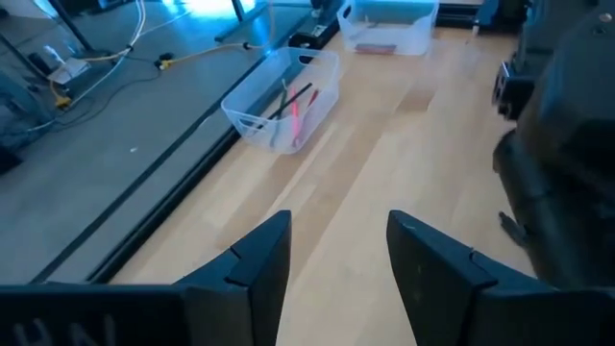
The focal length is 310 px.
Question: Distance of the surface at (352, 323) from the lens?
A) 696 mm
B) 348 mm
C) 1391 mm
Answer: B) 348 mm

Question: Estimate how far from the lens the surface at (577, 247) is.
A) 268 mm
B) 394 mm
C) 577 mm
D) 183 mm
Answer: D) 183 mm

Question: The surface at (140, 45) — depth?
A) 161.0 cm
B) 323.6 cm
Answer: B) 323.6 cm

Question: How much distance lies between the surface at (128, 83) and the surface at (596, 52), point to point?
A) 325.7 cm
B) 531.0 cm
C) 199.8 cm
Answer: A) 325.7 cm

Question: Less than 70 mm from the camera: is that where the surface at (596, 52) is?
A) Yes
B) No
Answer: B) No

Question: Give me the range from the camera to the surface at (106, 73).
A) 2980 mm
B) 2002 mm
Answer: A) 2980 mm

